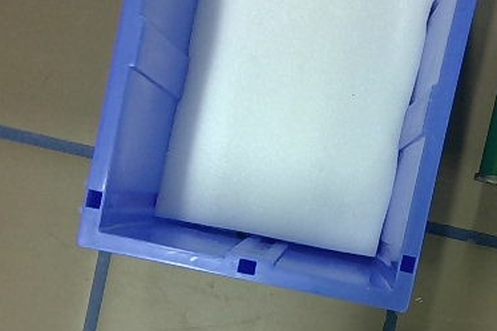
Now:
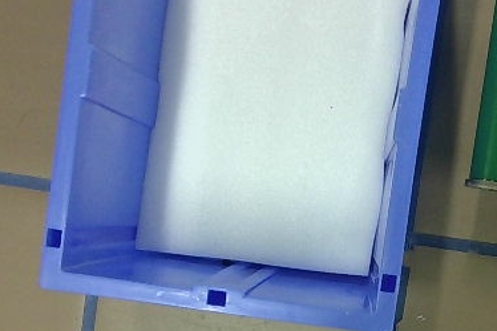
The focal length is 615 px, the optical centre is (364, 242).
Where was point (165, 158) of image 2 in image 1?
[189, 130]
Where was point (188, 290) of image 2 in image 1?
[220, 258]
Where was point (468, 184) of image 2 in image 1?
[477, 177]
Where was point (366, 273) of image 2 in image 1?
[373, 254]
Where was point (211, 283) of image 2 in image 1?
[241, 253]
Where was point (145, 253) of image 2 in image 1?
[164, 220]
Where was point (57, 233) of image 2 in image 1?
[97, 194]
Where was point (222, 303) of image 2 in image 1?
[251, 272]
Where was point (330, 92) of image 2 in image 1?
[352, 80]
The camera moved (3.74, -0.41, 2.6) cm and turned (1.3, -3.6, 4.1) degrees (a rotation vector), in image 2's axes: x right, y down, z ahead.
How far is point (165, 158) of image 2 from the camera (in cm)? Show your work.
In image 1: (189, 130)
Lens distortion: small
Corrected for the turn = (189, 130) rotated by (-1.3, 3.6, -4.1) degrees = (224, 157)
Disparity in x = 224 - 165 = 59 px
Pixels from centre = 224 - 364 = -140 px
Depth = (focal length * move right - pixels from centre * move ahead) / disparity = (615 * 3.74 - (-140) * 2.6) / 59 = (2300.1 - (-364)) / 59 = 2664.1 / 59 = 45.2 cm
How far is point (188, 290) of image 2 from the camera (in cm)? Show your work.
In image 1: (220, 258)
Lens distortion: small
Corrected for the turn = (220, 258) rotated by (-1.3, 3.6, -4.1) degrees = (262, 280)
Disparity in x = 262 - 188 = 74 px
Pixels from centre = 262 - 364 = -102 px
Depth = (focal length * move right - pixels from centre * move ahead) / disparity = (615 * 3.74 - (-102) * 2.6) / 74 = (2300.1 - (-265.2)) / 74 = 2565.3 / 74 = 34.7 cm
